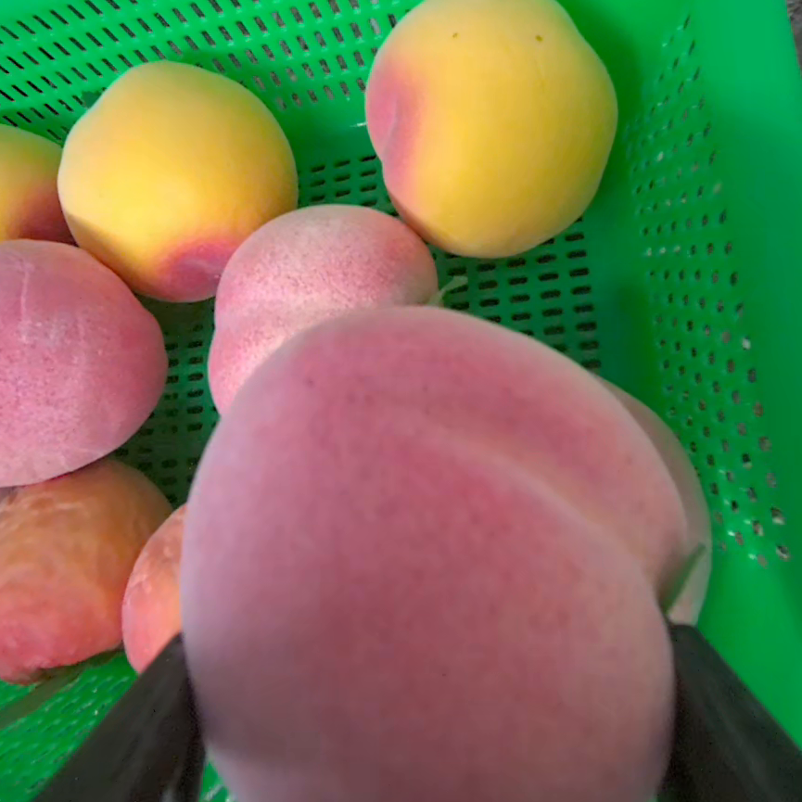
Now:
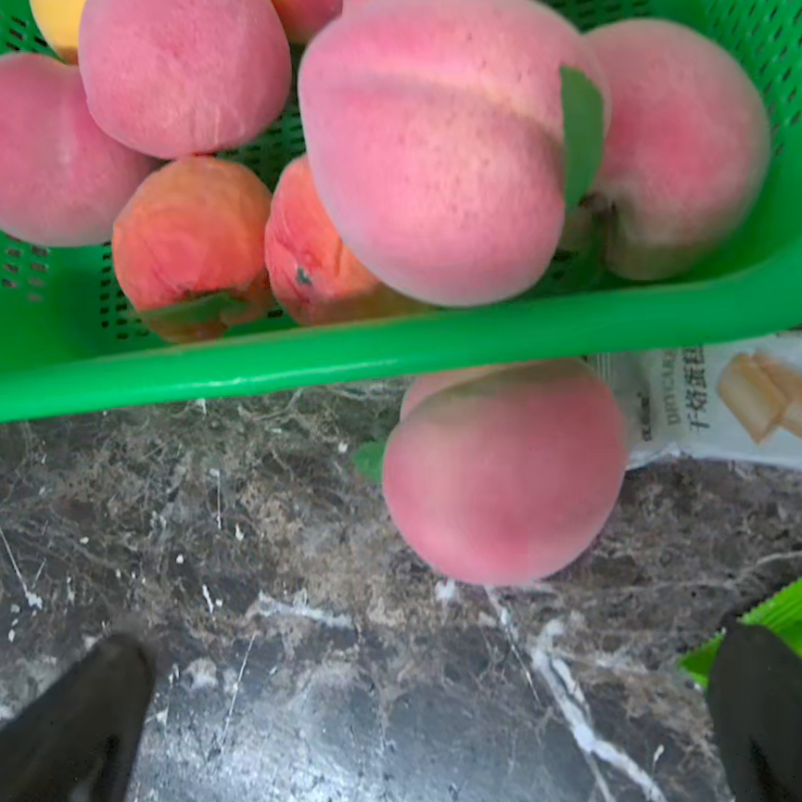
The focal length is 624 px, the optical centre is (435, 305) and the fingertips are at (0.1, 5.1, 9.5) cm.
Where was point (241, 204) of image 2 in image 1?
[100, 559]
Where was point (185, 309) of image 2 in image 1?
[39, 685]
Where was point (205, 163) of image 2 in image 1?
[58, 501]
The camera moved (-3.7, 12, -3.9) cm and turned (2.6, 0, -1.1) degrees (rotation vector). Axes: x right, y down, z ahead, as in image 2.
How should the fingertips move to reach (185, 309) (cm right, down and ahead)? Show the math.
Same point in image 1: (39, 685)
Lens distortion: small
Without the rotation = (39, 685) rotated by (-2.6, 0, 1.1) degrees = (20, 717)
Disparity in y = 717 − 309 = 408 px
Pixels from centre = 717 − 305 = 412 px
Depth = (focal length × move down − pixels from centre × move ahead) / disparity = (624 × 12 − 412 × (-3.9)) / 408 = (7488 − (-1606.8)) / 408 = 9094.8 / 408 = 22.3 cm
Right of the camera = (x − centre x) × depth / focal length = (185 − 435) × 22.3 / 624 = -8.9 cm
Down from the camera = (y − centre y) × depth / focal length = (309 − 305) × 22.3 / 624 = 0.1 cm
Offset = (right, down, depth) − fingertips = (-8.9, 0.1, 22.3) − (0.1, 5.1, 9.5) = (-9.0, -5.0, 12.8) cm
Would closing now pinch that exact spot? no
